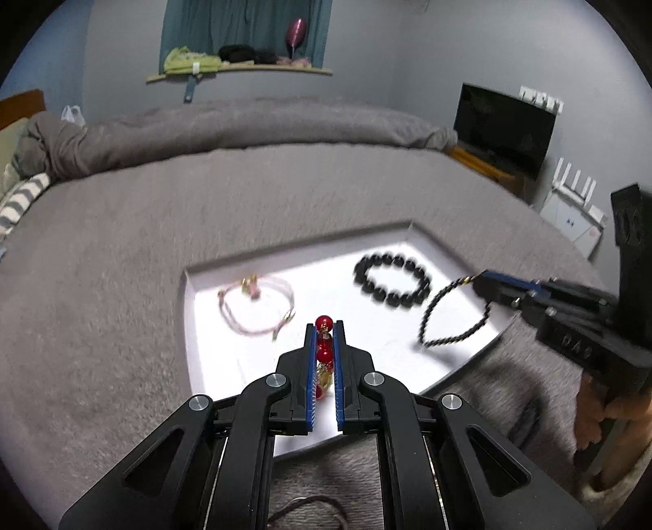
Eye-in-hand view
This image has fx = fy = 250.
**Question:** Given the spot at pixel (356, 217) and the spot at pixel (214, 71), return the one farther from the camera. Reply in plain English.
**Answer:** It's the spot at pixel (214, 71).

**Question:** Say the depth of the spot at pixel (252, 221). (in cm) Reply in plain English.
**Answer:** It's about 35.0 cm away.

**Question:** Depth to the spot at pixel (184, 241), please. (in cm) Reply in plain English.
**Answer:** Estimated at 30.0 cm.

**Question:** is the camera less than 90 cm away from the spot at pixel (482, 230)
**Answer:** yes

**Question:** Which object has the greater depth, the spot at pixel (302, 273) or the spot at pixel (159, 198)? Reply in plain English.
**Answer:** The spot at pixel (159, 198) is the more distant one.

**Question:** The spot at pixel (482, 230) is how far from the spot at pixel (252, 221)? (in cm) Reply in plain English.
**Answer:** About 41.1 cm apart.

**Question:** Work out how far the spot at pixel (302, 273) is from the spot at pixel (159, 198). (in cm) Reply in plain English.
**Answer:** About 34.3 cm apart.

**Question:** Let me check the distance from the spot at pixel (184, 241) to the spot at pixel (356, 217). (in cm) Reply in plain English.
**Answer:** My estimate is 25.7 cm.

